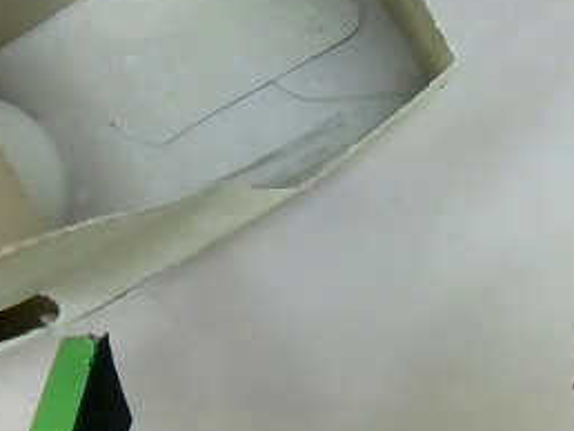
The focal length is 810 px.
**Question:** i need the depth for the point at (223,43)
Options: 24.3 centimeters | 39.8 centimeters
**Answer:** 24.3 centimeters

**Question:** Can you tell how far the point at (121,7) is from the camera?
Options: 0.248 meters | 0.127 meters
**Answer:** 0.248 meters

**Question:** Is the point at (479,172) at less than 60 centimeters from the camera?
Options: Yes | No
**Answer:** Yes

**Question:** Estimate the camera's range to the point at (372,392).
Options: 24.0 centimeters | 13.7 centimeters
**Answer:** 24.0 centimeters

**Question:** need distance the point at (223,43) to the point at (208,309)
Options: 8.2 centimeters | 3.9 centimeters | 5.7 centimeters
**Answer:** 8.2 centimeters

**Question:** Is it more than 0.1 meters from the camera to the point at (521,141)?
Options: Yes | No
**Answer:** Yes

